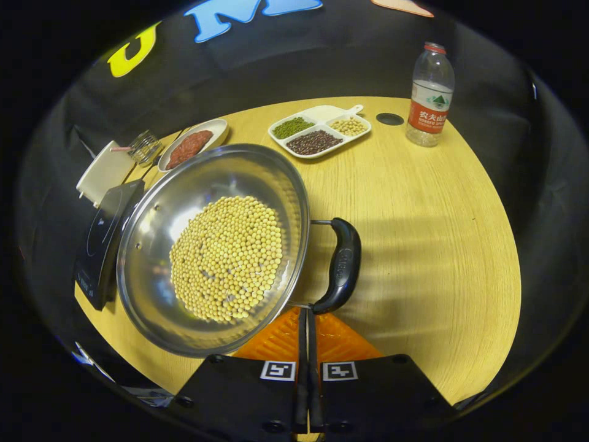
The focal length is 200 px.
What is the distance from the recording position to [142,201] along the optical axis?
0.764ft

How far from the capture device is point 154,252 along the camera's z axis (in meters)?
0.23

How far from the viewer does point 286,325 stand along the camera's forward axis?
10.5 centimetres

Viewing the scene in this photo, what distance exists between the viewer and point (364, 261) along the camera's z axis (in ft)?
0.59

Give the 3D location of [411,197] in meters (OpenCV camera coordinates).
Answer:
(0.139, -0.032, 0.203)

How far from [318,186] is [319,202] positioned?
0.03 meters

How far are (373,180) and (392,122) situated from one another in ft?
0.61

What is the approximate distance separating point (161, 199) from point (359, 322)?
312mm

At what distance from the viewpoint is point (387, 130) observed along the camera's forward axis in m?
0.28

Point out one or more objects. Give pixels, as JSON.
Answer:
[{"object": "cooktop", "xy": [98, 239]}, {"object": "water bottle", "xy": [429, 94]}]

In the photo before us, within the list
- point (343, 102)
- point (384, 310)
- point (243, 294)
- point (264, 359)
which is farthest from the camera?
point (343, 102)

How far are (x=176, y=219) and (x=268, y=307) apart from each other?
0.661ft

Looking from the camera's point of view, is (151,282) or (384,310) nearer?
(384,310)

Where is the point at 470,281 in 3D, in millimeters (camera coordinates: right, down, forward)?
(176, 69, 130)

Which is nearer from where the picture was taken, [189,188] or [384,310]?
[384,310]

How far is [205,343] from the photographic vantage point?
0.14m

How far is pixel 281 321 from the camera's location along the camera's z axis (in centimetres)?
10.9

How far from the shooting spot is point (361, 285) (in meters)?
0.17
